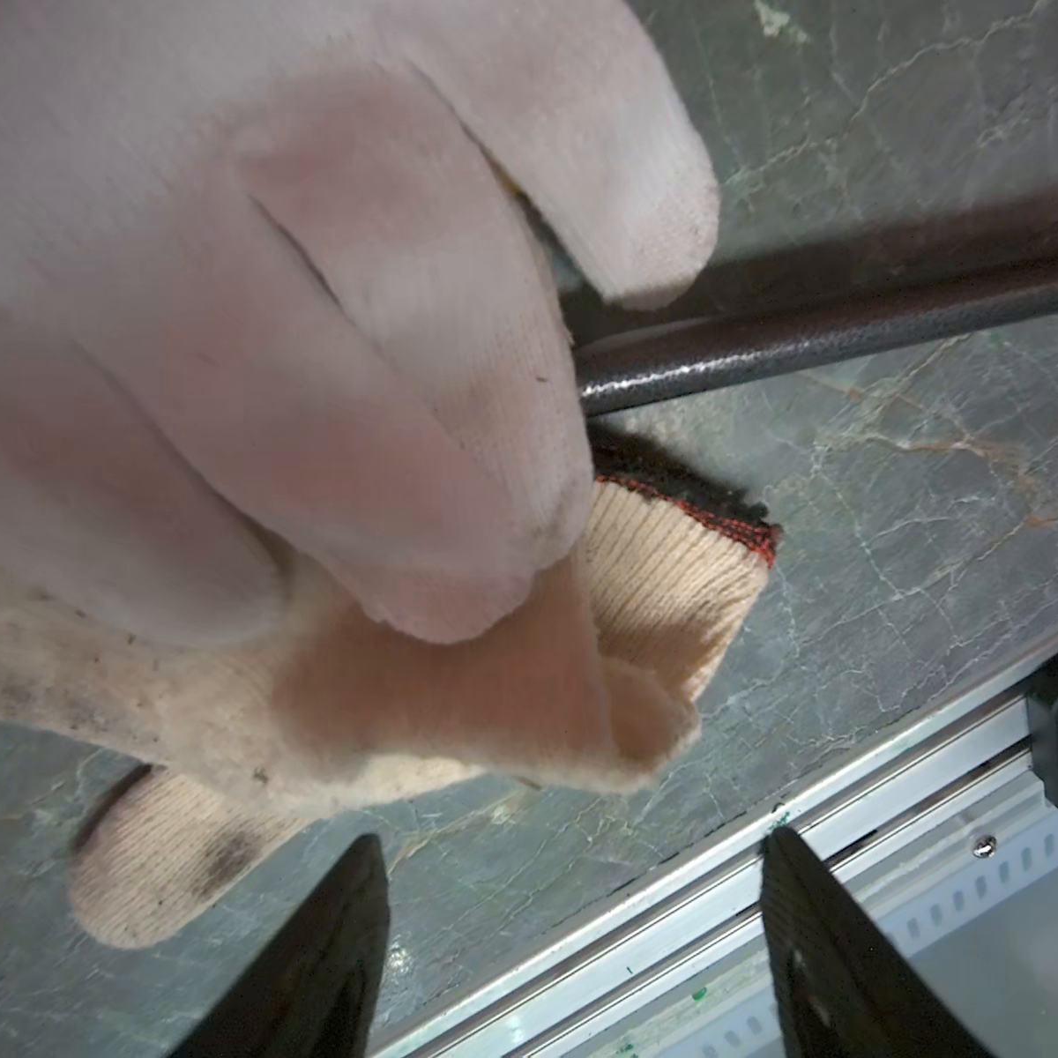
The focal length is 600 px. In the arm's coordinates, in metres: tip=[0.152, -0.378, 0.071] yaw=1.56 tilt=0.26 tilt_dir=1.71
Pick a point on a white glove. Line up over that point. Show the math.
White glove: pixel (144, 270)
Where the gripper would land: (515, 640)
Gap right in the picture ≈ -0.048 m
Gap up in the picture ≈ 0.082 m
Picture right, in the arm's axes = (cos(yaw), sin(yaw)) = (cos(1.56), sin(1.56)) = (0.011, 1.000)
Picture up, in the arm's axes = (-sin(yaw), cos(yaw)) = (-1.000, 0.011)
Move = gap right × picture right + gap up × picture up = -0.048 × (0.011, 1.000) + 0.082 × (-1.000, 0.011) = (-0.083, -0.047) m
New position = tip + move = (0.152, -0.378) + (-0.083, -0.047) = (0.069, -0.425) m
Distance to move = √((-0.083)² + (-0.047)²) = 0.095 m
Already lined up (within 0.02 m)? 0.095 ≥ 0.02, so no
